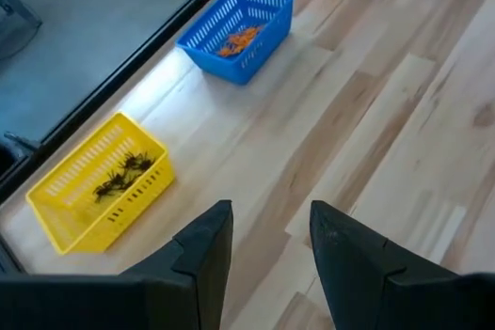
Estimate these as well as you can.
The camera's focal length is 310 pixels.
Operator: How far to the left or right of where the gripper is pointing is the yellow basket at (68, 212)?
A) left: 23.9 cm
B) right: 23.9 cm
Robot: A
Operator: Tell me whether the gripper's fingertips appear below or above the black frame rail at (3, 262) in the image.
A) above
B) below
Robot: A
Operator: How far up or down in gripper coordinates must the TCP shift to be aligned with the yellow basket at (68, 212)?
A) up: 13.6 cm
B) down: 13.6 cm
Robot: B
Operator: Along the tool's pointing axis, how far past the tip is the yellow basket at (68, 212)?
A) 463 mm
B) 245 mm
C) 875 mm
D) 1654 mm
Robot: B
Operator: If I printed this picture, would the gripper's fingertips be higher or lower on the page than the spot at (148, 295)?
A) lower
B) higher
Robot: B
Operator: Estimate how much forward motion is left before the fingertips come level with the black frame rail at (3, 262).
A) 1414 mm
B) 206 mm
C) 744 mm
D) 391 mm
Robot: B
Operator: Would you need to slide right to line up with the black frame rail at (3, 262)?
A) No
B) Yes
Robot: A
